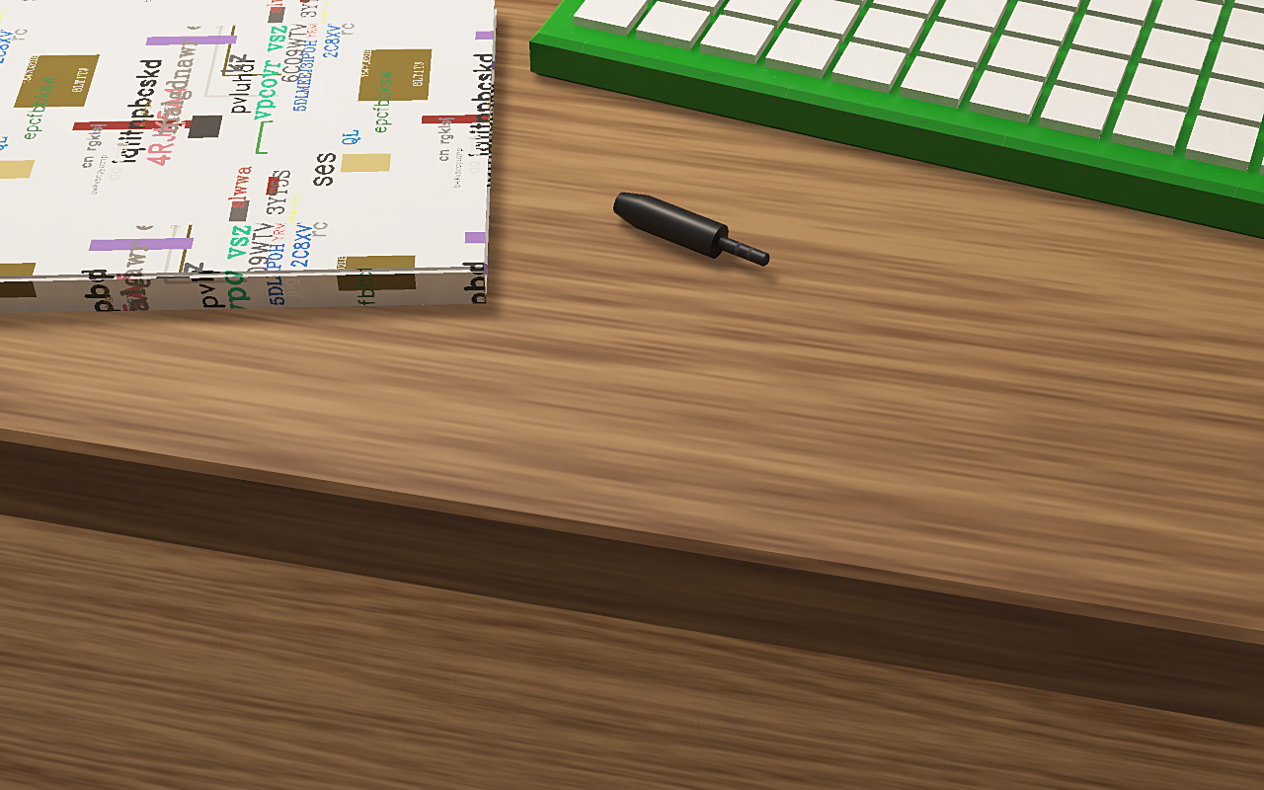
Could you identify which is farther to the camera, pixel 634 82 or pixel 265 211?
pixel 634 82

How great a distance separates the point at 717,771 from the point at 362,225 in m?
0.881

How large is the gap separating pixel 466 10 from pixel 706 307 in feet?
0.448

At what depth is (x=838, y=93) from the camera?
1.730ft

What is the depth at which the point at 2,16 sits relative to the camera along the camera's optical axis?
56.1 centimetres

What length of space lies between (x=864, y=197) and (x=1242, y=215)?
0.315 feet

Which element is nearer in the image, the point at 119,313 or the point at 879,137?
the point at 119,313

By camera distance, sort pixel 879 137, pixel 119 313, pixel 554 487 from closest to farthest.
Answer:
pixel 554 487 → pixel 119 313 → pixel 879 137

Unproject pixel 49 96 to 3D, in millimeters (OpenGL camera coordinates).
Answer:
(-158, 81, -532)

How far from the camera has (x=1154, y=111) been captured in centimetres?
51.6

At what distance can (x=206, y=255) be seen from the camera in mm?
481

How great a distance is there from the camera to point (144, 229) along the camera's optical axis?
1.602 ft

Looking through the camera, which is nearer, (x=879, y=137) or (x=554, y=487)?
(x=554, y=487)

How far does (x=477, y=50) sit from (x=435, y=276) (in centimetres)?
9.7

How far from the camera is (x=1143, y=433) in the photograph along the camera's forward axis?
17.73 inches

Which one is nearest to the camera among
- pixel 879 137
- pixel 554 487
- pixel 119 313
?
pixel 554 487

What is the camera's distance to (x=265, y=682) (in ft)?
4.482

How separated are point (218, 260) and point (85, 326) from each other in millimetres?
36

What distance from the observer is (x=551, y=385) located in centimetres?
46.2

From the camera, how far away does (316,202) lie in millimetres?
496

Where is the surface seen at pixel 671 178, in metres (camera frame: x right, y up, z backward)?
(0.010, 0.058, -0.523)

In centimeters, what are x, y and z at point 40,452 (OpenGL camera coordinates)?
(-13.6, -1.3, -45.2)

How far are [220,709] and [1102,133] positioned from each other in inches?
38.26
